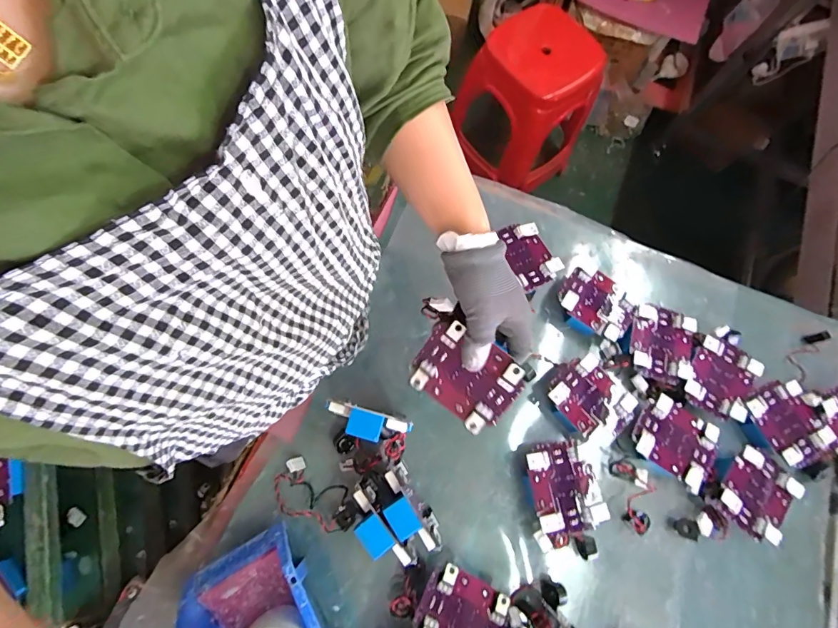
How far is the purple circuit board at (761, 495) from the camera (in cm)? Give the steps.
Edges: (732, 460), (802, 497)
True size ≈ 9.7 cm
Size in the image = √((802 - 732)² + (497 - 460)²) = 79 px
Focal length ≈ 420 px
Depth = focal length · true size / size in the image = 420 · 9.7 / 79 = 51.6 cm
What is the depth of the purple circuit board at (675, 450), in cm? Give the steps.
Edges: (638, 416), (713, 468)
True size ≈ 11.4 cm
Size in the image = √((713 - 638)² + (468 - 416)²) = 91 px
Depth = focal length · true size / size in the image = 420 · 11.4 / 91 = 52.6 cm
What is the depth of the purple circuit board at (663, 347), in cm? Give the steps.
Edges: (669, 310), (651, 377)
True size ≈ 9.3 cm
Size in the image = √((669 - 651)² + (377 - 310)²) = 69 px
Depth = focal length · true size / size in the image = 420 · 9.3 / 69 = 56.6 cm
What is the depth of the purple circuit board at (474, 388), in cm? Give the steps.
Edges: (424, 343), (509, 408)
True size ≈ 10.4 cm
Size in the image = √((509 - 424)² + (408 - 343)²) = 107 px
Depth = focal length · true size / size in the image = 420 · 10.4 / 107 = 40.8 cm
